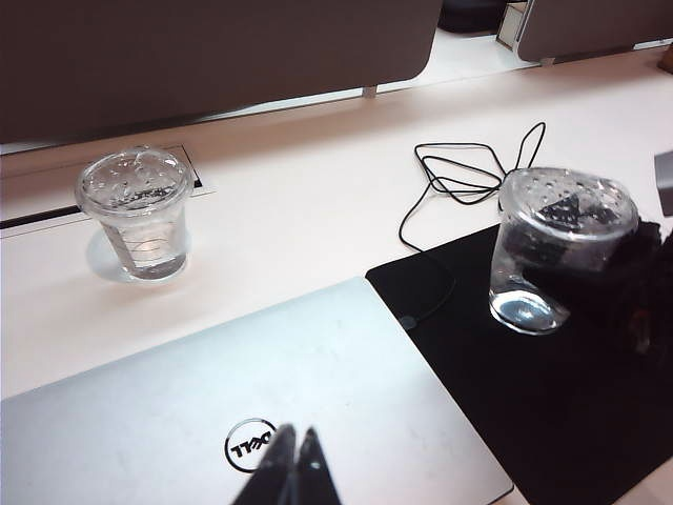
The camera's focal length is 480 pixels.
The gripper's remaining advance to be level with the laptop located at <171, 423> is 19 centimetres.
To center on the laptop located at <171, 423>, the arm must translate left.
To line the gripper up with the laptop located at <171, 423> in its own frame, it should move 12 centimetres left and 21 centimetres down.
